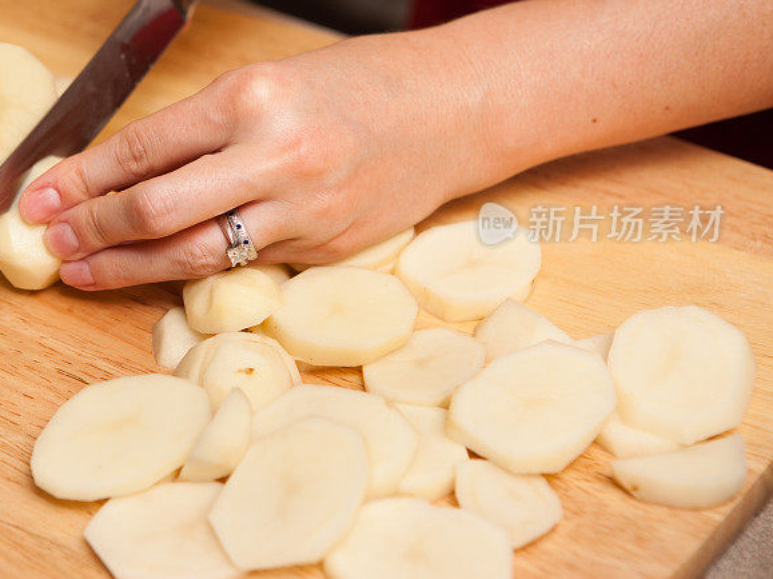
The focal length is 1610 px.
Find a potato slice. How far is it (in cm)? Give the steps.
Position in the image: (421, 544)
Edges: (338, 544), (510, 546)
Span in pixels = √((510 - 338)² + (546 - 544)²) = 172 px
Actual span ≈ 5.5 cm
Depth = focal length × actual span / span in pixels = 1610 × 5.5 / 172 = 51.5 cm
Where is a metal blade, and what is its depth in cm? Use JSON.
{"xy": [94, 88], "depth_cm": 65.7}
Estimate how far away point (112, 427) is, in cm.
55.4
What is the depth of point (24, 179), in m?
0.62
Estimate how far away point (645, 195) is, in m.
0.67
